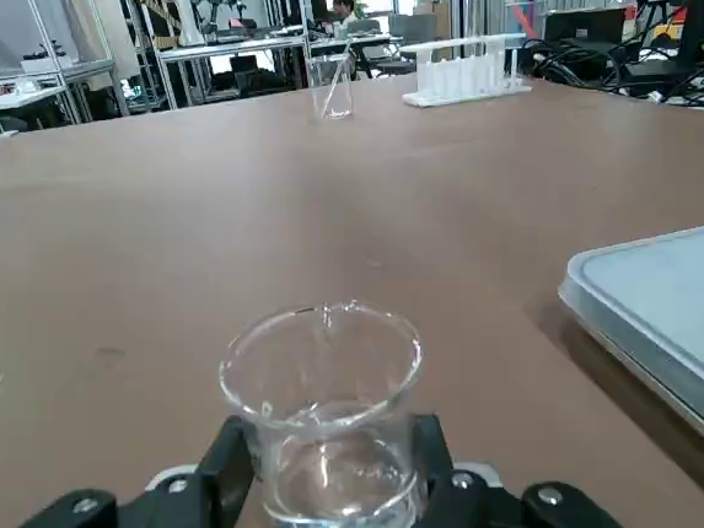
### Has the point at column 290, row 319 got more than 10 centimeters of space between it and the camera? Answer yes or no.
Yes

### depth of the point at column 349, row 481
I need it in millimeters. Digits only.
137

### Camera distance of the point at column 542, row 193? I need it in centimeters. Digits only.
42.0

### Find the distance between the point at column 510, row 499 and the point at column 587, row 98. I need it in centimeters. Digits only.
79.7

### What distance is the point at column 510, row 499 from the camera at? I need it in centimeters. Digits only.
10.6

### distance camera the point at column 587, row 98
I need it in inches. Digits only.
29.6

